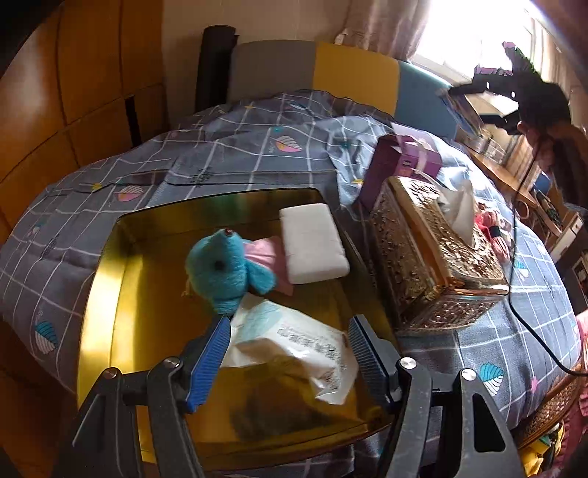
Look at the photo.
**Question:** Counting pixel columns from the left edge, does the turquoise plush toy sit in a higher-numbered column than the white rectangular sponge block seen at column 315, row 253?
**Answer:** No.

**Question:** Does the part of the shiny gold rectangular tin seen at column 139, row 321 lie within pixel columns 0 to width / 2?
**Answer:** Yes.

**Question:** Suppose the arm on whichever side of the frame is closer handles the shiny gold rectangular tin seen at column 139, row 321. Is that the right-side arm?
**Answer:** No.

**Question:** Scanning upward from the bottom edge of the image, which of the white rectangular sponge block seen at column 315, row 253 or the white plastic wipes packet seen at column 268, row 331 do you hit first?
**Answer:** The white plastic wipes packet.

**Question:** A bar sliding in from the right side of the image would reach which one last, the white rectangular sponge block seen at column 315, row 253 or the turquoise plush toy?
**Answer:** The turquoise plush toy.

